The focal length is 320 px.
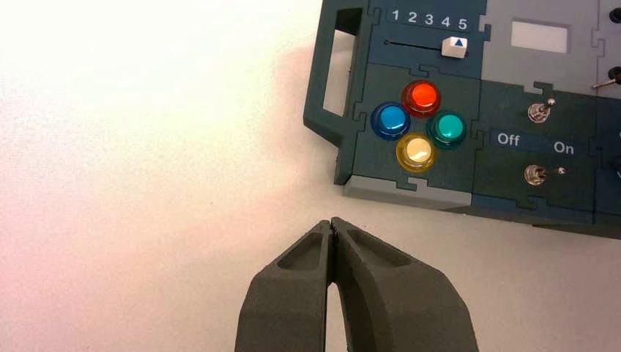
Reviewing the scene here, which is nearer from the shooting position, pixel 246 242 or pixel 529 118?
pixel 529 118

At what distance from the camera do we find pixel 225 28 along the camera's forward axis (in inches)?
14.73

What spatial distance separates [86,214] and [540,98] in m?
0.46

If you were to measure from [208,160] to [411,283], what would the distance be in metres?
0.31

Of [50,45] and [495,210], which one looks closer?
[495,210]

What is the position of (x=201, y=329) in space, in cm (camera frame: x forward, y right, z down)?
(32.4, -11.1, 15.7)

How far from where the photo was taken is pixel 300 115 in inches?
14.09

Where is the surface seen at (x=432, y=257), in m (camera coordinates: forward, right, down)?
(0.335, 0.130, 0.085)

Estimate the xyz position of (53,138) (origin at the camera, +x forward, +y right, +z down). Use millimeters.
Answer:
(354, -288, -43)

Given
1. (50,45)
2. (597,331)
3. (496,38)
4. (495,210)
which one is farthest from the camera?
(50,45)

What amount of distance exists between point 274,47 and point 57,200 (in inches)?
11.62

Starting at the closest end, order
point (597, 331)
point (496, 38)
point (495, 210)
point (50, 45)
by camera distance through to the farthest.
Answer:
point (495, 210)
point (496, 38)
point (597, 331)
point (50, 45)

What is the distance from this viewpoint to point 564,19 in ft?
0.92

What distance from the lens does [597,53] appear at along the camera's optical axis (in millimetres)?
276

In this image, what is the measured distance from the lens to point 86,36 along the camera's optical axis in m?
0.37

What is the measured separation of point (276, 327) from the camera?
0.07m

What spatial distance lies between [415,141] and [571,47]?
0.560 ft

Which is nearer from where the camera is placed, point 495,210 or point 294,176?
point 495,210

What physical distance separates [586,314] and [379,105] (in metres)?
0.31

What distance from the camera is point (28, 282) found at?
33.0 centimetres

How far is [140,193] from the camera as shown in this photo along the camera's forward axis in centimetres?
34.4

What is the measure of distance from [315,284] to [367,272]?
0.01 meters

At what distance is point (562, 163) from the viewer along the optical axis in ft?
0.86
